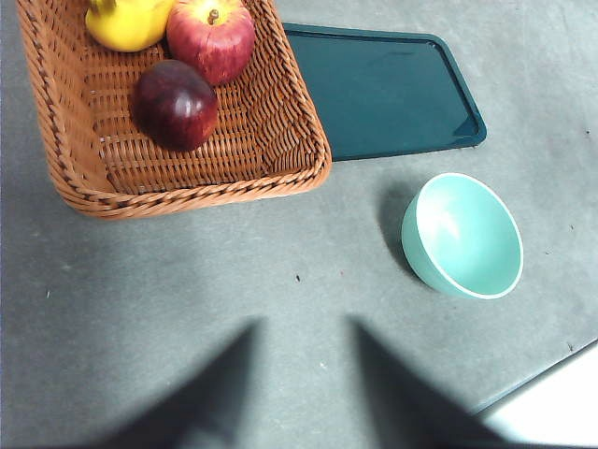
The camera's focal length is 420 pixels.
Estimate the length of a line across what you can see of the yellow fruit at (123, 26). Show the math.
True size ≈ 6.3 cm
Endpoints: (86, 26), (165, 26)
Apparent size = 165 - 86 = 79 px
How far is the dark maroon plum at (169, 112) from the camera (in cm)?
31.4
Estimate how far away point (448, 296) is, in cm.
41.9
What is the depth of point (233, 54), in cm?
33.5
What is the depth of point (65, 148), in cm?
25.7
